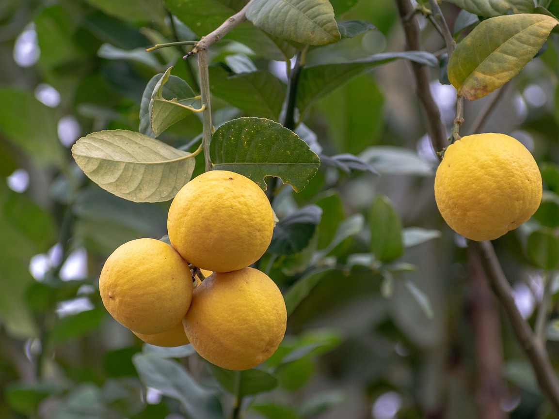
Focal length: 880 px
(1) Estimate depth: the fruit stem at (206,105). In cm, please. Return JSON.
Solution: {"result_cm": 55.8}
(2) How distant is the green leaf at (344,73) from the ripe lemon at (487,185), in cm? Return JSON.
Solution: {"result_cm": 19.8}
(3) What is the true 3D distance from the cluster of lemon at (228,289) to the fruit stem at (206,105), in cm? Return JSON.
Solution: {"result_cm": 11.8}
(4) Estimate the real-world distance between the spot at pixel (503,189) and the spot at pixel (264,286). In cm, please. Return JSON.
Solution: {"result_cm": 16.5}
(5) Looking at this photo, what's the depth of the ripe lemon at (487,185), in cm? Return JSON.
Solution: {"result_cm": 55.9}
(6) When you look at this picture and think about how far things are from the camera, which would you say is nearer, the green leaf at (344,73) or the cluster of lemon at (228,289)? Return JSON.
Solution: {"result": "cluster of lemon"}
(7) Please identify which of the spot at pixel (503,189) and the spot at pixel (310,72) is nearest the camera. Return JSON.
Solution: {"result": "spot at pixel (503,189)"}
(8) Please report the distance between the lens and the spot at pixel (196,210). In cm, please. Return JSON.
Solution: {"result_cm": 53.9}
